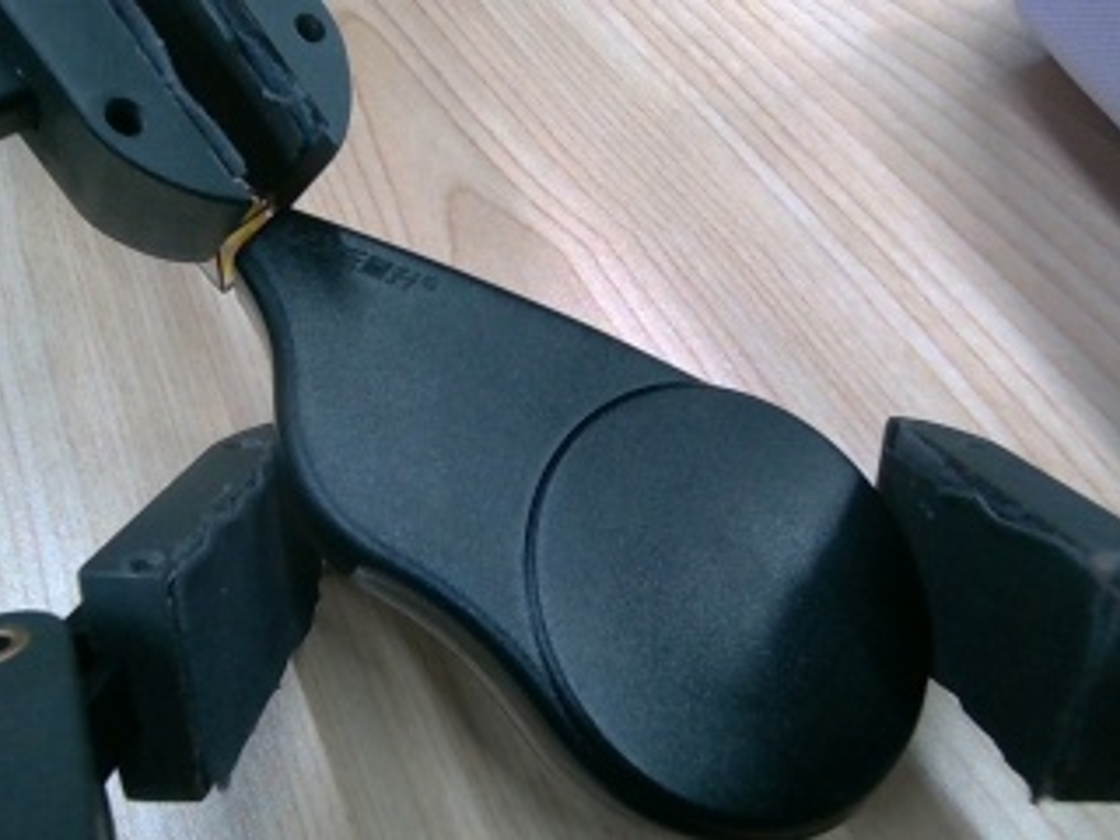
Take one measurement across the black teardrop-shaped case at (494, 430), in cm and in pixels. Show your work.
True span ≈ 8.5 cm
Edges: (261, 237), (894, 762)
Apparent span = √((894 − 261)² + (762 − 237)²) = 822 px
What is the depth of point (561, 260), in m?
0.13
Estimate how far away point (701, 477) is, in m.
0.08
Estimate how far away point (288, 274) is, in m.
0.09
